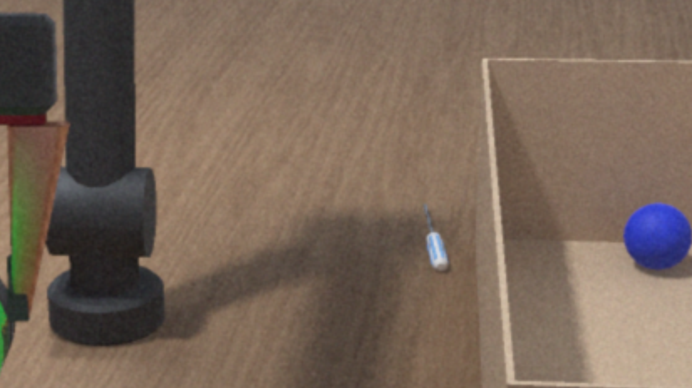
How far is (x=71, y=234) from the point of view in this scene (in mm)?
1241

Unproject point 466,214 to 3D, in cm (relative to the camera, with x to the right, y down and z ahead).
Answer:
(11.2, 2.0, 152.8)

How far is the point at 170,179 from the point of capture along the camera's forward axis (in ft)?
5.288

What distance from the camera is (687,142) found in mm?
1423

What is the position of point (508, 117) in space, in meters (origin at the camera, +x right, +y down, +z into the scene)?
(0.141, -0.066, 1.424)

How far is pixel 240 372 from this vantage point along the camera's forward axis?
4.025 feet

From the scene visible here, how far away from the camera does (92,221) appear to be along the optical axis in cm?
123.6

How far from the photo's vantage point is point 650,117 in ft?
4.649

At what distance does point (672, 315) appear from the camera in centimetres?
132.0

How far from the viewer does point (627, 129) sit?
1.422 meters

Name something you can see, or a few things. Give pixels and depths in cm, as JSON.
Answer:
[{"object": "screwdriver", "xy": [436, 246], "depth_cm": 142.3}, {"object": "ball", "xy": [657, 236], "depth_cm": 137.2}]
